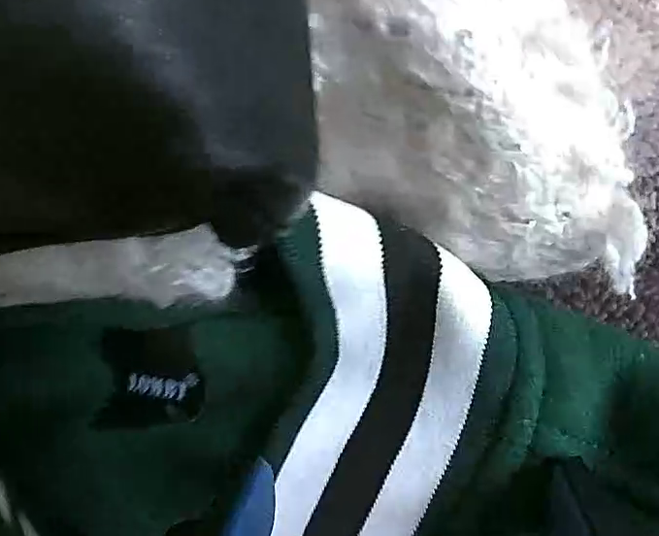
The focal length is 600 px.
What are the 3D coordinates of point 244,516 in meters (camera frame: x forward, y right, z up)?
(0.092, -0.015, -0.040)

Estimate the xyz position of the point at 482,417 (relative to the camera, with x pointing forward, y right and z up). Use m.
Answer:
(0.104, 0.028, -0.027)

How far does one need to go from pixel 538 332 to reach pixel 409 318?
25 millimetres

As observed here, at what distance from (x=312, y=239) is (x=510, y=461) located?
5.4 centimetres

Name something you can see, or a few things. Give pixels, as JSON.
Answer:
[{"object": "striped collar band", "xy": [375, 434]}]

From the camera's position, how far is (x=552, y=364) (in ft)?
0.345

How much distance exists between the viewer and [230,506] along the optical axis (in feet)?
0.299

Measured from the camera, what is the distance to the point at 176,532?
0.086m

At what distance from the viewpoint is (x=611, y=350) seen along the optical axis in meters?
0.106

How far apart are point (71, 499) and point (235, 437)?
49mm

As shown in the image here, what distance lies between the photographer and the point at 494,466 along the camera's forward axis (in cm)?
10.3

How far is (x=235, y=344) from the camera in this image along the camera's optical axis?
116 millimetres

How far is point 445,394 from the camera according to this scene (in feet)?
0.346

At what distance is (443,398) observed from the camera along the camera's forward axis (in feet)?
0.346

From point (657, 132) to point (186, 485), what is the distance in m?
0.134
